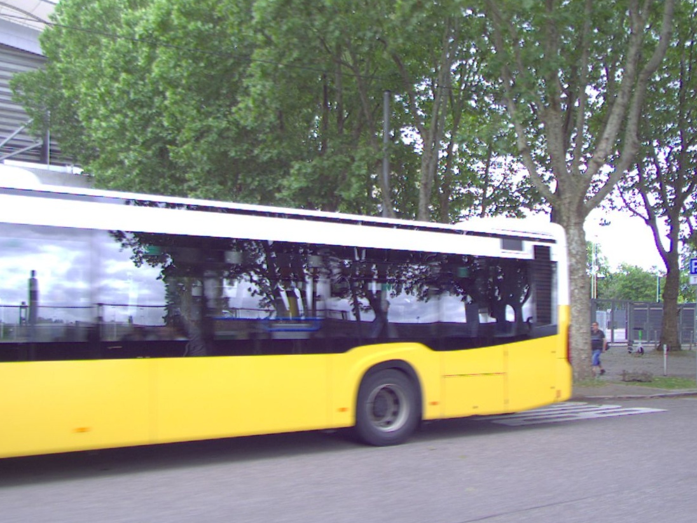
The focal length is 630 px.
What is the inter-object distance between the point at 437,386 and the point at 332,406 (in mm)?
1619

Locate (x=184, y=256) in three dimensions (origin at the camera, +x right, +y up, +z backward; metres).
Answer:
(-2.35, 0.07, -8.98)

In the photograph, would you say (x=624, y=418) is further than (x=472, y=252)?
Yes

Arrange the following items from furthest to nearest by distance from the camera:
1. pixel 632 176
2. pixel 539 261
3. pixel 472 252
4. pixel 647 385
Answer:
pixel 632 176, pixel 647 385, pixel 539 261, pixel 472 252

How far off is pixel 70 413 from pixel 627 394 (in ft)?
37.9

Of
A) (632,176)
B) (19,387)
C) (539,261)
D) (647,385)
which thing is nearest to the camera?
(19,387)

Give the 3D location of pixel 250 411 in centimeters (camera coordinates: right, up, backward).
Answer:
(-110, -164, -699)

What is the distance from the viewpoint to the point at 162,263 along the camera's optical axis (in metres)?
9.03

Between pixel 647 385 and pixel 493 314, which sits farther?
pixel 647 385

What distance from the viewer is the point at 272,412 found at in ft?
23.2

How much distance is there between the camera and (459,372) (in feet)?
27.9

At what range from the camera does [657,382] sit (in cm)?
1528

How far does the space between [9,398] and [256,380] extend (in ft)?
8.12

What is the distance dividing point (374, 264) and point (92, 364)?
193 inches

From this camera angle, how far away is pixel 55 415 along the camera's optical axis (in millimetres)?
6015

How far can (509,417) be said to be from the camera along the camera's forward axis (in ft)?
32.6

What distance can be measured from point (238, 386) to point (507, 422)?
14.6ft

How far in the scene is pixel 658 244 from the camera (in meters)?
28.8

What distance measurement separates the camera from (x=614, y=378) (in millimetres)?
15415

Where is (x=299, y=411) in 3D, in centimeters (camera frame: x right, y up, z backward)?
(-58, -169, -724)

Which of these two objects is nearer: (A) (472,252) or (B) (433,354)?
(B) (433,354)

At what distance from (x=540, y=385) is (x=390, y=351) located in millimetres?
2694

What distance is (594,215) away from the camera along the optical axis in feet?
104
